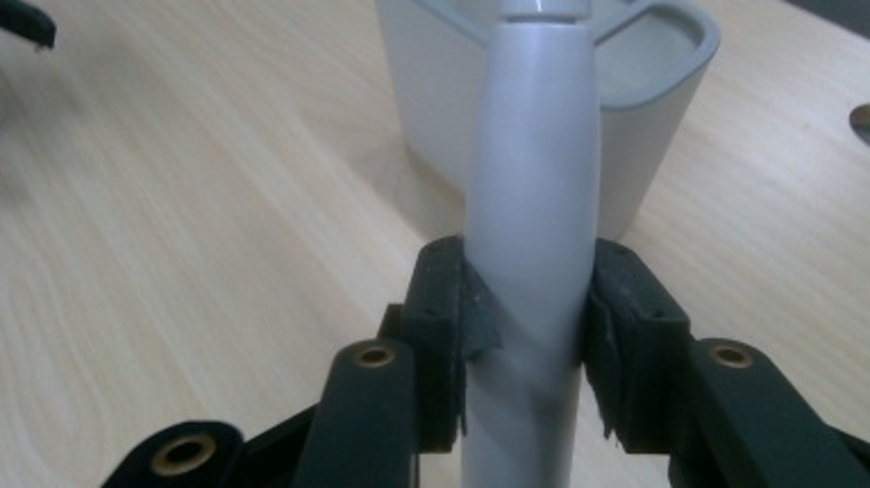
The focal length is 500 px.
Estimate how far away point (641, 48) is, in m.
0.188
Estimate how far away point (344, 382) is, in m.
0.063
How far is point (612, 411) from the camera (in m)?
0.079
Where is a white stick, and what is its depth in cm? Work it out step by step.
Pixel: (530, 244)
Endpoints: (464, 239), (593, 246)
Apparent span = √((593 - 464)² + (246 - 239)²) = 129 px
True span ≈ 2.3 cm
Distance from the camera = focal length · true span / apparent span = 500 · 2.3 / 129 = 8.9 cm
